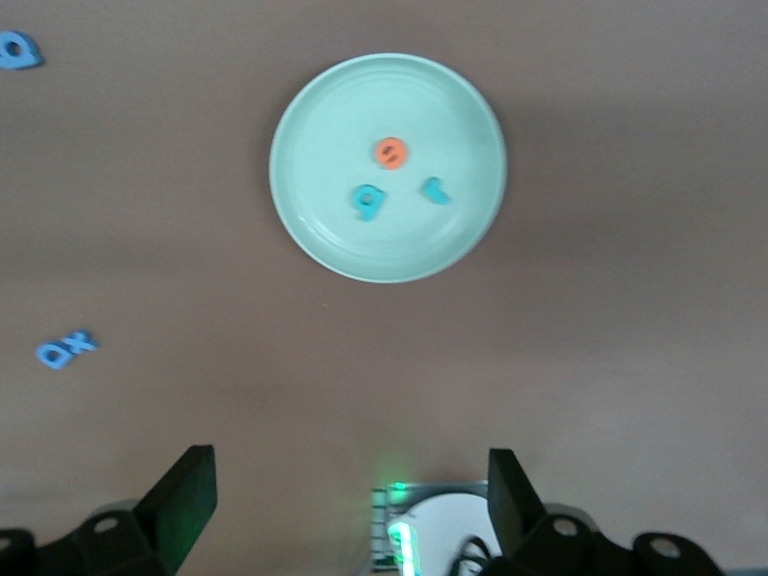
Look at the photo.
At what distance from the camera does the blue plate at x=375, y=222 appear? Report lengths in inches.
17.2 inches.
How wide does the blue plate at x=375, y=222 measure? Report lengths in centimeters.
19.8 centimeters.
